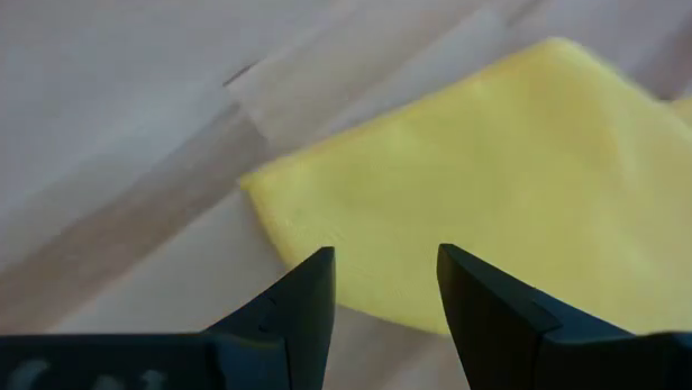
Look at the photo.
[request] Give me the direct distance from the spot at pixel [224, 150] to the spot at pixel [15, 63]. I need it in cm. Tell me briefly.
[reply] It's about 8.0 cm.
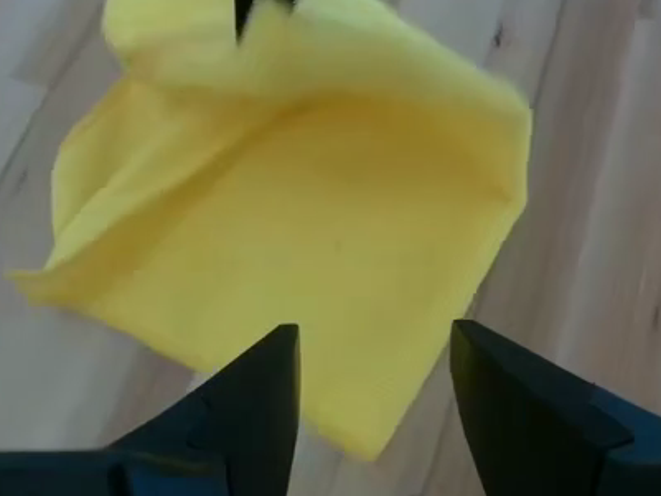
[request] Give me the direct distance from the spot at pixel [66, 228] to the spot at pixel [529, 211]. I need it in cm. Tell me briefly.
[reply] It's about 20.2 cm.
